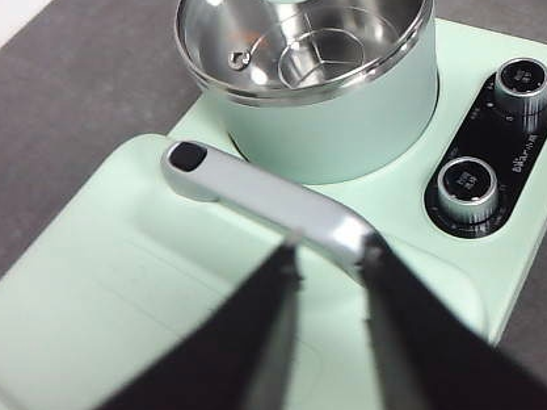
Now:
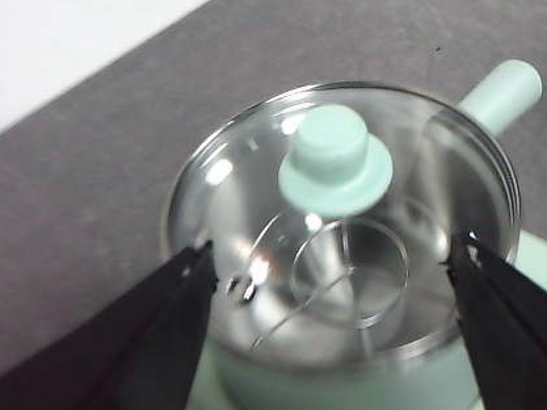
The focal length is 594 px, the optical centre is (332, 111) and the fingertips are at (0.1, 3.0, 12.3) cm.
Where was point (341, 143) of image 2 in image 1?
out of view
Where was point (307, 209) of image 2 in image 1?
[276, 1]
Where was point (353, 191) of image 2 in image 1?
out of view
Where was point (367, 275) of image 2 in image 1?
[335, 65]
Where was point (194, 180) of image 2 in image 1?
[196, 0]
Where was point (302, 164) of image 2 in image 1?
out of view
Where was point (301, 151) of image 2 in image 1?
out of view
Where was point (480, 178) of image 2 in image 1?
out of view
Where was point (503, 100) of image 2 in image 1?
out of view
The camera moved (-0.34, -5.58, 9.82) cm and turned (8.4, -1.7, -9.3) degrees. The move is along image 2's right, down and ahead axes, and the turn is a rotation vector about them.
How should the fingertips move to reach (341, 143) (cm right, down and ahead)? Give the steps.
In image 1: out of view, so can't triangulate
Estimated depth ~ 24.1 cm
Right of the camera = (x - centre x) * depth / focal length = (341 - 332) * 24.1 / 594 = 0.4 cm
Down from the camera = (y - centre y) * depth / focal length = (143 - 111) * 24.1 / 594 = 1.3 cm
Offset = (right, down, depth) - fingertips = (0.4, 1.3, 24.1) - (0.1, 3.0, 12.3) = (0.3, -1.7, 11.8) cm
Is that point where the fingertips would close? no
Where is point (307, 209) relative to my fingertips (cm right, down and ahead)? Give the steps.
In image 1: (276, 1)
Lens distortion: small
Without the rotation = (276, 1) rotated by (-8.4, 1.7, 9.3) degrees = (306, 83)
Disparity in y = 83 - 209 = -126 px
Pixels from centre = 83 - 111 = -28 px
Depth = (focal length * move down - pixels from centre * move ahead) / disparity = (594 * (-5.58) - (-28) * 9.82) / (-126) = (-3314.52 - (-274.96)) / (-126) = -3039.56 / (-126) = 24.1 cm
Right of the camera = (x - centre x) * depth / focal length = (307 - 332) * 24.1 / 594 = -1.0 cm
Down from the camera = (y - centre y) * depth / focal length = (209 - 111) * 24.1 / 594 = 4.0 cm
Offset = (right, down, depth) - fingertips = (-1.0, 4.0, 24.1) - (0.1, 3.0, 12.3) = (-1.1, 1.0, 11.8) cm
Is that point where the fingertips would close? no
